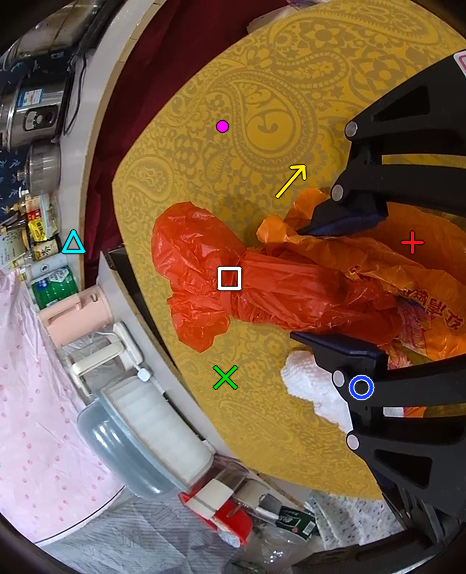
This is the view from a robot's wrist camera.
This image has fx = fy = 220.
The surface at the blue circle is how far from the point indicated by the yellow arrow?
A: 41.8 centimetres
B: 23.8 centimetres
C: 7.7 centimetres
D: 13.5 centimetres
D: 13.5 centimetres
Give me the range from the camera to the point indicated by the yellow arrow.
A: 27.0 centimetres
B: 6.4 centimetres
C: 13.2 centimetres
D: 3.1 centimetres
C: 13.2 centimetres
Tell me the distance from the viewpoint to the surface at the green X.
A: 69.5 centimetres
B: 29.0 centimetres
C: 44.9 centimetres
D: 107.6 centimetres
B: 29.0 centimetres
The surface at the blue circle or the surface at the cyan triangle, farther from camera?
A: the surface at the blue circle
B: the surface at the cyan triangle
B: the surface at the cyan triangle
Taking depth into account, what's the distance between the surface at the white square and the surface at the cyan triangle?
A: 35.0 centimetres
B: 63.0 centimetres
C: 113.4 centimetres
B: 63.0 centimetres
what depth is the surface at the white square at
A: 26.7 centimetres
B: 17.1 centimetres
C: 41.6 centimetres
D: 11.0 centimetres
D: 11.0 centimetres
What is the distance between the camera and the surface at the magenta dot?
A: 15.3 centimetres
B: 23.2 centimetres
A: 15.3 centimetres
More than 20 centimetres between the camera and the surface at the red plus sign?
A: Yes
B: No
B: No
